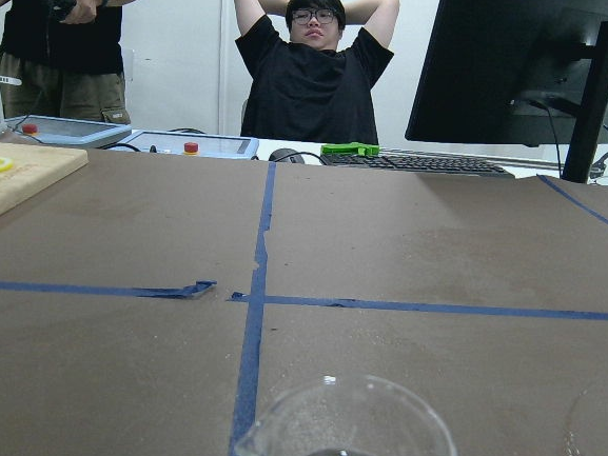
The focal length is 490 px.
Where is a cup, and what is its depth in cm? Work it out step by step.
Pixel: (354, 433)
Endpoints: (244, 435), (450, 435)
Apparent span = 450 - 244 = 206 px
Real span ≈ 9.7 cm
Distance from the camera = focal length · real span / apparent span = 490 · 9.7 / 206 = 23.1 cm
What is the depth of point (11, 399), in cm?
23.2
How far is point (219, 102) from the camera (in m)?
2.502
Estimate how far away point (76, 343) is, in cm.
27.7
